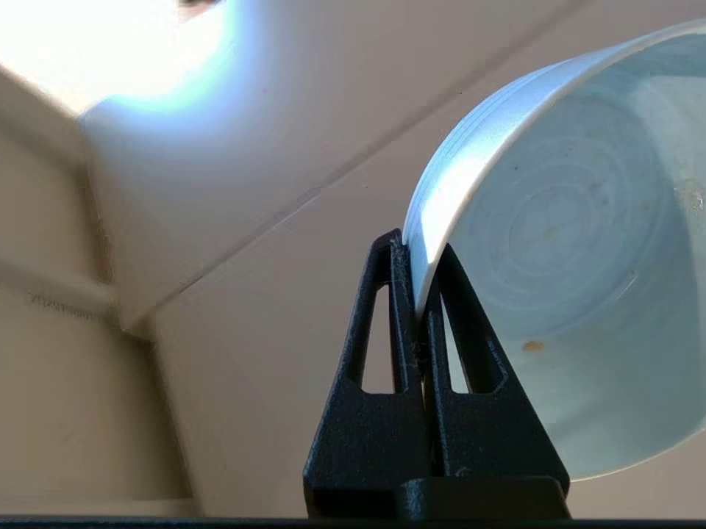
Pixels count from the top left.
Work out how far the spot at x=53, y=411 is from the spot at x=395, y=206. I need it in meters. 0.278 meters
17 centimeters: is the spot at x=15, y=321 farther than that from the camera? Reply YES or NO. YES
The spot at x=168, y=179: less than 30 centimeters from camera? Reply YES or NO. NO
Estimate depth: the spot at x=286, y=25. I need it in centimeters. 51.1 centimeters
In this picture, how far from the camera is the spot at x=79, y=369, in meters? 0.360 meters
